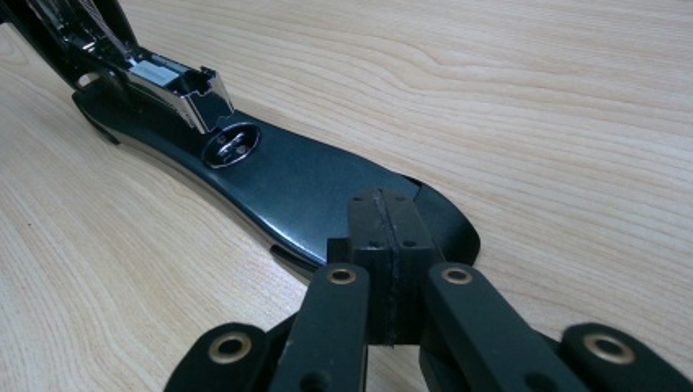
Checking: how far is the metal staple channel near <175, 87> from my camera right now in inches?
Approximately 5.5 inches
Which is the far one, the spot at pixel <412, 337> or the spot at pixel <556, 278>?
The spot at pixel <556, 278>
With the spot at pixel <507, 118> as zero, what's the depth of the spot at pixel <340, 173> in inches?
Approximately -1.0 inches
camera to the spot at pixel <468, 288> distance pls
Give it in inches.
Approximately 2.5 inches
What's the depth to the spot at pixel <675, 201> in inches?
Approximately 4.8 inches
